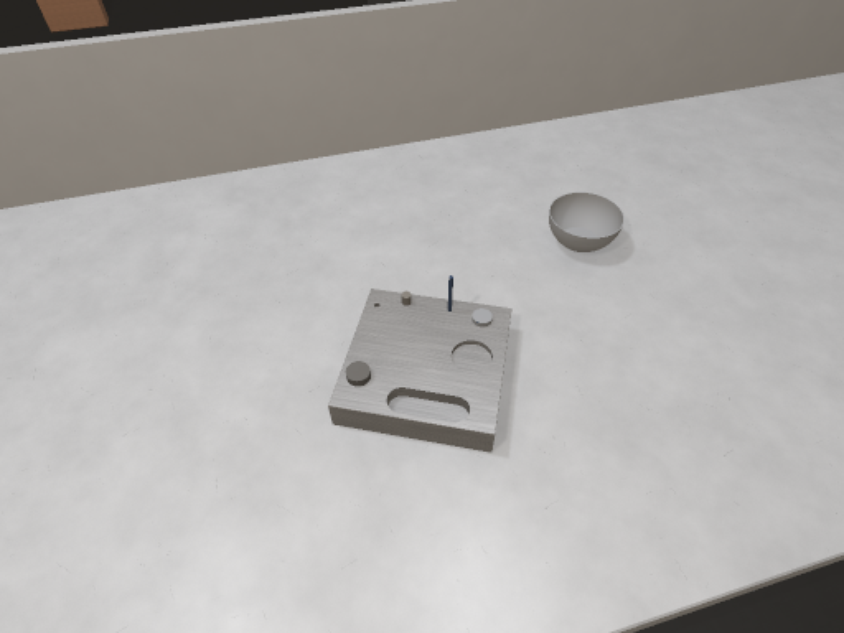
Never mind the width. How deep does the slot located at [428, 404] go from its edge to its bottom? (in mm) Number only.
16
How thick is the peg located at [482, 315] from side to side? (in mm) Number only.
23
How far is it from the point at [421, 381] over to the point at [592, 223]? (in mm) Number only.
375
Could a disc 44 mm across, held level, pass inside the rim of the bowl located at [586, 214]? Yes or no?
Yes.
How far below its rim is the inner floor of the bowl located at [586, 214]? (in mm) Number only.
43
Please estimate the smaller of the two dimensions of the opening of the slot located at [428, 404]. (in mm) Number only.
30
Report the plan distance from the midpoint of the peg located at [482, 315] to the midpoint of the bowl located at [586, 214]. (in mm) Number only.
231
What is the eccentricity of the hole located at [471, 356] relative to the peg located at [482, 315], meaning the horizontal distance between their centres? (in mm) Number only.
55
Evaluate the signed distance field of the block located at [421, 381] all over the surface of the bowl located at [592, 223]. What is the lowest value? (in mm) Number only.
147
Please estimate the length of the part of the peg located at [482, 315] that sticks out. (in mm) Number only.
6
